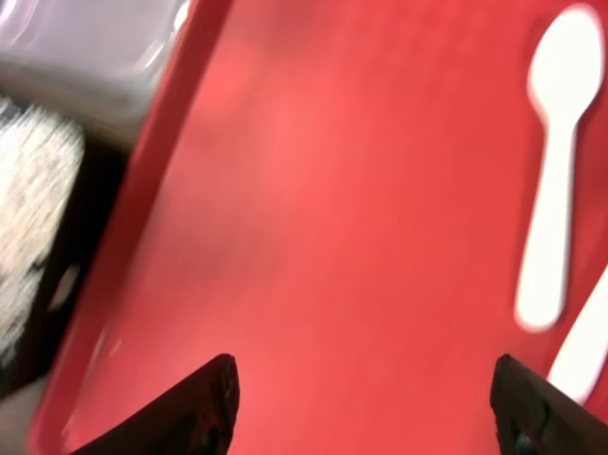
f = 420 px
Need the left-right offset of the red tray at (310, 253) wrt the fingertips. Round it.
Left by 3cm.
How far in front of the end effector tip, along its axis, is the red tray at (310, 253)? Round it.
14cm.
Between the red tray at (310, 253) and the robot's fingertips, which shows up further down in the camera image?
The robot's fingertips.
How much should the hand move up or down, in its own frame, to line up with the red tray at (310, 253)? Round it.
Down by 5cm.
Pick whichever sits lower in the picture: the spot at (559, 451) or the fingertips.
The spot at (559, 451).
